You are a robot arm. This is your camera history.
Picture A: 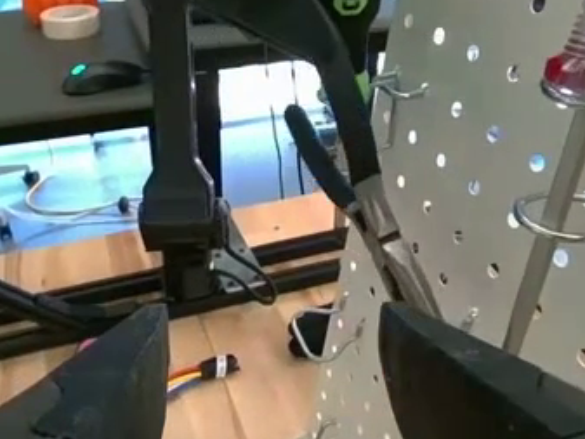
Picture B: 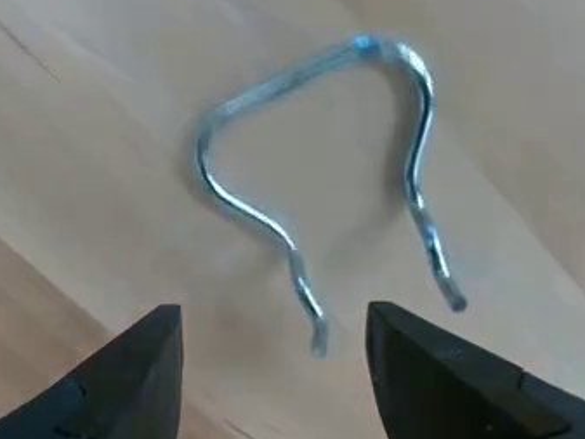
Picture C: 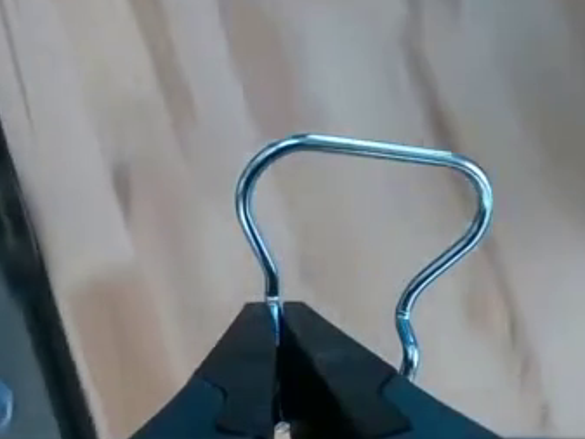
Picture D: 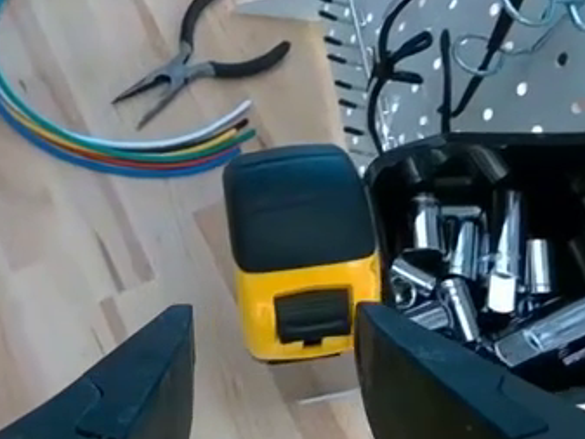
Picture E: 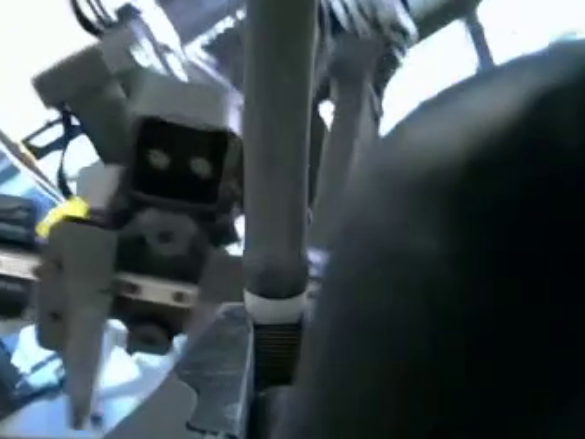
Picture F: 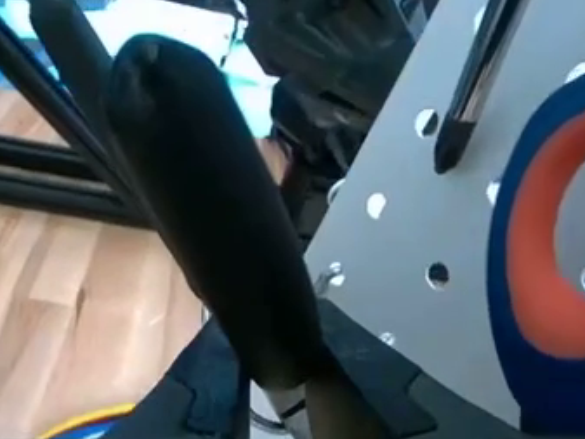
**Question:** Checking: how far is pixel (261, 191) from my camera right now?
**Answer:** 6.3cm.

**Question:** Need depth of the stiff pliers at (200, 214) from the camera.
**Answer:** 6.0cm.

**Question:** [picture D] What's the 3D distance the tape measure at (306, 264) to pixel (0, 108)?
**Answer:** 30.6cm.

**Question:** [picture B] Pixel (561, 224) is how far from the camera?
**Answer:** 11.9cm.

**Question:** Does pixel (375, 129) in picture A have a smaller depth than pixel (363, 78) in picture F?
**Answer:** No.

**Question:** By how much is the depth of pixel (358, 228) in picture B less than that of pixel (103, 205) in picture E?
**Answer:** 10.4cm.

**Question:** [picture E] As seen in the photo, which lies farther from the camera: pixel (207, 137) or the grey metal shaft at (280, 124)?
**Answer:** Pixel (207, 137).

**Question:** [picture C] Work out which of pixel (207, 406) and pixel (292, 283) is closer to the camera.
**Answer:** Pixel (207, 406).

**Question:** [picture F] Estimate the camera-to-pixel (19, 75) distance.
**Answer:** 37.6cm.

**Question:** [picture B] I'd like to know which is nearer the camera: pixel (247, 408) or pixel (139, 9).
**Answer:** Pixel (139, 9).

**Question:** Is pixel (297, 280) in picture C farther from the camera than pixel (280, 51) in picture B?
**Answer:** Yes.

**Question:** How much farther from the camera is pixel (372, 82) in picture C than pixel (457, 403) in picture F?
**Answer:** 24.7cm.

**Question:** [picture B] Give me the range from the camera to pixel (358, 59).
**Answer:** 10.5cm.

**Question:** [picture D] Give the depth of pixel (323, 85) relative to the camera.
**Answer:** 47.9cm.

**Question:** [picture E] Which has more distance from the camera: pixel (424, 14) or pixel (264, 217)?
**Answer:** Pixel (424, 14).

